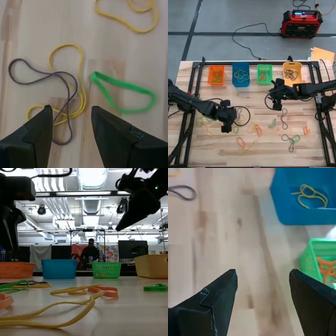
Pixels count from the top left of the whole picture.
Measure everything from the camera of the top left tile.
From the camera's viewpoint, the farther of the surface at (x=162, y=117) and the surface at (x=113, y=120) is the surface at (x=162, y=117).
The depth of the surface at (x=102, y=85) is 18.0cm.
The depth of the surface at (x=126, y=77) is 18.3cm.
